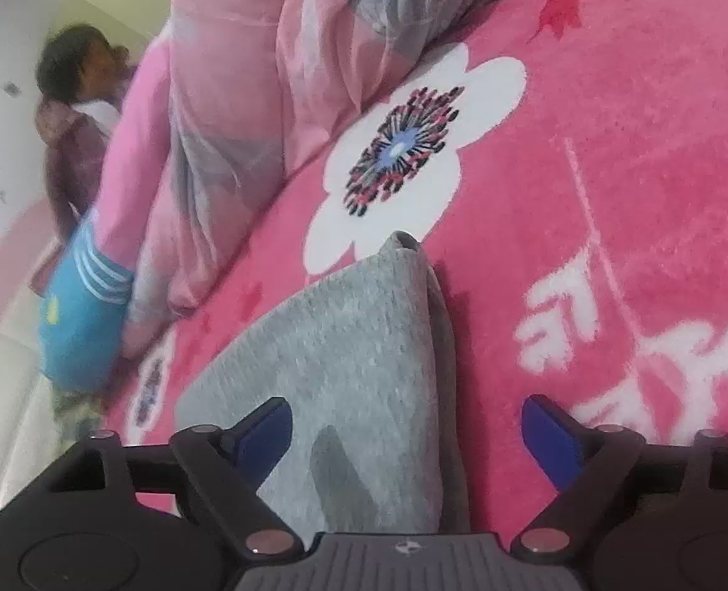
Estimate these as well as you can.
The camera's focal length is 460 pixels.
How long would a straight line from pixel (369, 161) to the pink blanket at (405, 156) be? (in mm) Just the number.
63

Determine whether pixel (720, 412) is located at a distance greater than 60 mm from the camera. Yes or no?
Yes

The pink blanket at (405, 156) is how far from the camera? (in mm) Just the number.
346

